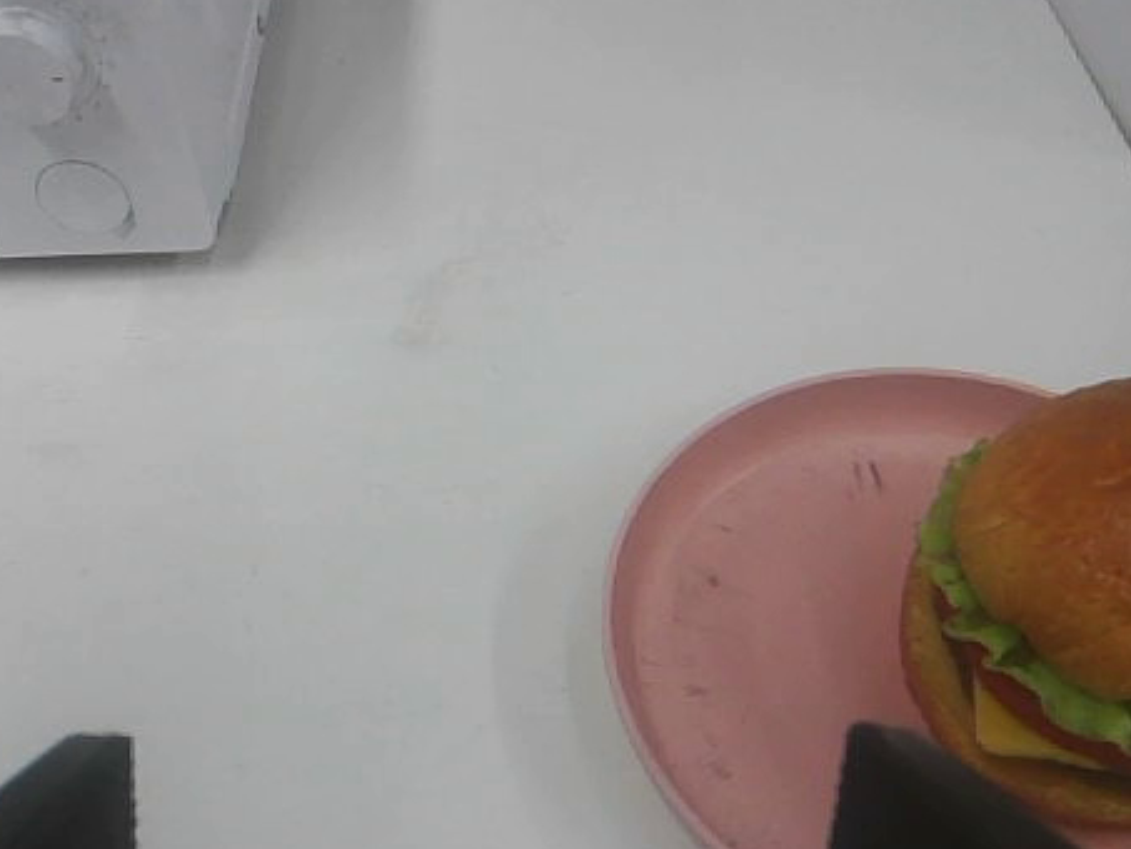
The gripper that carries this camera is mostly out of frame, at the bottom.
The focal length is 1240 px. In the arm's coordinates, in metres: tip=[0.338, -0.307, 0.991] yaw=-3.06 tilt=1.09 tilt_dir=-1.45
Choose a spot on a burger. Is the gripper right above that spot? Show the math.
Burger: at (1107, 595)
Going straight down, the gripper lands: below the picture
Gap right in the picture ≈ 0.143 m
Gap up in the picture ≈ 0.122 m
Picture right, in the arm's axes = (cos(yaw), sin(yaw)) = (cos(-3.06), sin(-3.06)) = (-0.997, -0.082)
Picture up, in the arm's axes = (-sin(yaw), cos(yaw)) = (0.082, -0.997)
Move = gap right × picture right + gap up × picture up = 0.143 × (-0.997, -0.082) + 0.122 × (0.082, -0.997) = (-0.133, -0.133) m
Goal = tip + move = (0.338, -0.307) + (-0.133, -0.133) = (0.205, -0.440) m
Length of the move = √((-0.133)² + (-0.133)²) = 0.188 m
Lined up (within 0.02 m)? 0.188 ≥ 0.02, so no
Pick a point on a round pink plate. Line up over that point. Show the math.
Round pink plate: at (757, 623)
Going straight down, the gripper lands: below the picture
Gap right in the picture ≈ 0.081 m
Gap up in the picture ≈ 0.178 m
Picture right, in the arm's axes = (cos(yaw), sin(yaw)) = (cos(-3.06), sin(-3.06)) = (-0.997, -0.082)
Picture up, in the arm's axes = (-sin(yaw), cos(yaw)) = (0.082, -0.997)
Move = gap right × picture right + gap up × picture up = 0.081 × (-0.997, -0.082) + 0.178 × (0.082, -0.997) = (-0.066, -0.184) m
Goal = tip + move = (0.338, -0.307) + (-0.066, -0.184) = (0.272, -0.491) m
Length of the move = √((-0.066)² + (-0.184)²) = 0.195 m
Lined up already (within 0.02 m)? 0.195 ≥ 0.02, so no
